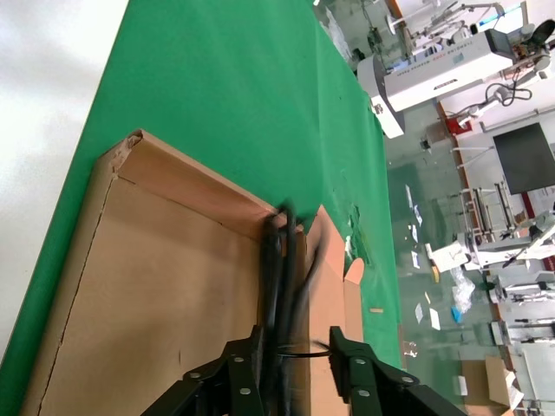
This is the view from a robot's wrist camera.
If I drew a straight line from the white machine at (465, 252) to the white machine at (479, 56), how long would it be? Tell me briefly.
1.987 m

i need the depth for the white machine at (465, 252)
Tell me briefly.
3.572 m from the camera.

